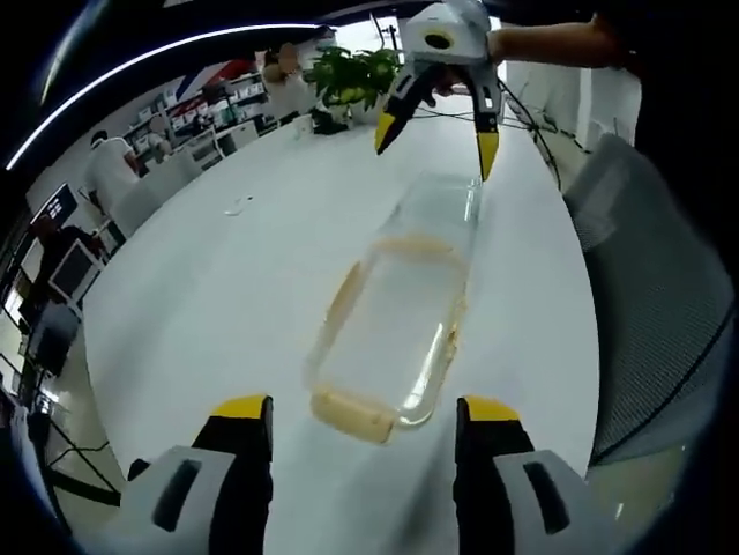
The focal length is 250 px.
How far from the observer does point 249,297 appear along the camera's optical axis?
26.2 centimetres

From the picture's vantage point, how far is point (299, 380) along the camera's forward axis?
19.0 centimetres

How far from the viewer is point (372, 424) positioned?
15.8 cm

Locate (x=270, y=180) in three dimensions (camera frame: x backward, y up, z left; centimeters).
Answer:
(-49.2, 23.7, 21.7)

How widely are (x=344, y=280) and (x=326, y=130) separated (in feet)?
2.328

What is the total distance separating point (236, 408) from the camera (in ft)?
0.270

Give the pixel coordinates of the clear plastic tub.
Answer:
(445, 214)

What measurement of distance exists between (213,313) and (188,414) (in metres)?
0.126

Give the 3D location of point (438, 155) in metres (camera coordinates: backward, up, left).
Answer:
(-0.455, 0.277, -0.154)

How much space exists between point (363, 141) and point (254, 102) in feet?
16.561

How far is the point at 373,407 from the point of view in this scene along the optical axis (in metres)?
0.167

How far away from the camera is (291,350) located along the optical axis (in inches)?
8.27

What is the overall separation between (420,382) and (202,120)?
19.217 ft

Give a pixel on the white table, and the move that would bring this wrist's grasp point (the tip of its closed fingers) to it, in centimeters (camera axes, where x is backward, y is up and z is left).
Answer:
(219, 266), offset (-18.8, 7.8, 21.2)

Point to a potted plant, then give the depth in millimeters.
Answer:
(346,75), 578 millimeters

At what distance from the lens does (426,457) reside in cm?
13.7

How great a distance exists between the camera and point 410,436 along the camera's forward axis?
0.492 feet

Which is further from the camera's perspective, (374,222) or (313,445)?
(374,222)

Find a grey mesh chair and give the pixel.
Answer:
(647, 289)

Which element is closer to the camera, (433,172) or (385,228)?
(385,228)

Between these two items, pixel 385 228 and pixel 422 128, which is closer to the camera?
pixel 385 228
